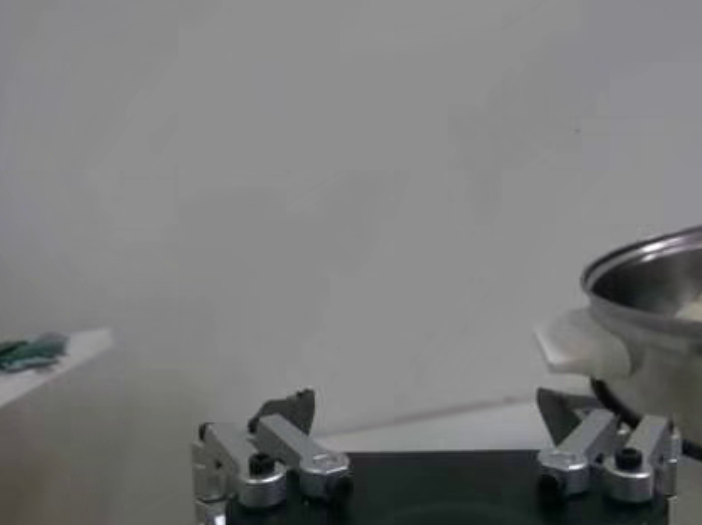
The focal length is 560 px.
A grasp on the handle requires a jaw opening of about 4 centimetres.
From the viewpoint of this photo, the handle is 32 centimetres away.
